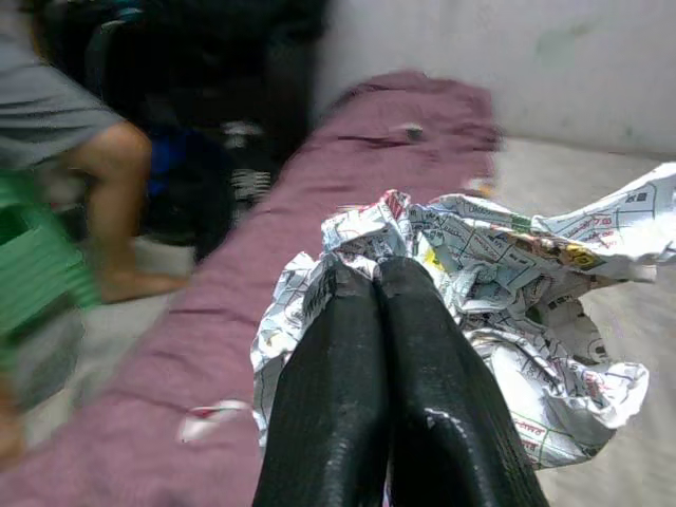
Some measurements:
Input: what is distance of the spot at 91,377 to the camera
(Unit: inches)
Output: ~38.2 inches
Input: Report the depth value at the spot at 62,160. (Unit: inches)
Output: ~33.2 inches
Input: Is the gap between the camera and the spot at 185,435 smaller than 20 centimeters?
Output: No
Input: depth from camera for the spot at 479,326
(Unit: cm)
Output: ~11.8 centimeters
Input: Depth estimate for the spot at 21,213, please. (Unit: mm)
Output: ~871 millimeters
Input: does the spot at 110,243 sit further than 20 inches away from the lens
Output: Yes
